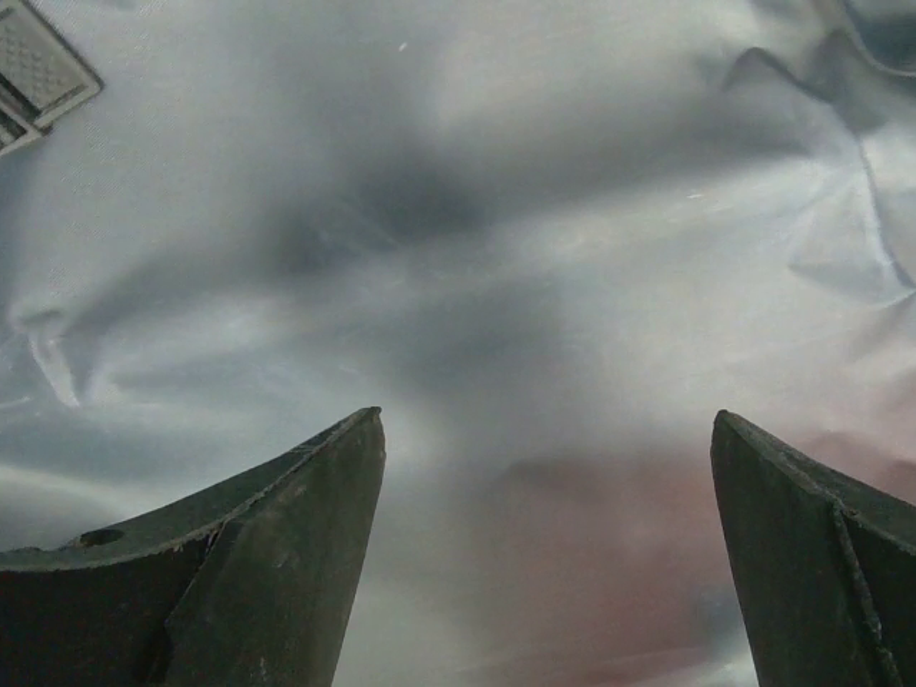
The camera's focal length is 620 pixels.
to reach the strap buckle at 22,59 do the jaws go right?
Nope
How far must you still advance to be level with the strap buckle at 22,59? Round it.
8 cm along the approach axis.
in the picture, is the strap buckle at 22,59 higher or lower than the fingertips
The strap buckle at 22,59 is higher in the picture.
